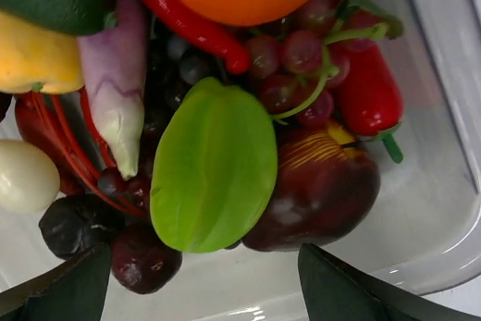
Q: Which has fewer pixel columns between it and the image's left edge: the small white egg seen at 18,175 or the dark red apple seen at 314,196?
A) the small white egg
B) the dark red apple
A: A) the small white egg
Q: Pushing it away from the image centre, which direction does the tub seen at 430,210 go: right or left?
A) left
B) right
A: B) right
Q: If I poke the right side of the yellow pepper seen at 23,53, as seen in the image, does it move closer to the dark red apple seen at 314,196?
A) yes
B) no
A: B) no
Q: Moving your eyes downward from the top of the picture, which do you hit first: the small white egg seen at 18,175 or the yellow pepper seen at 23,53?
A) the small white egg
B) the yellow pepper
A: B) the yellow pepper
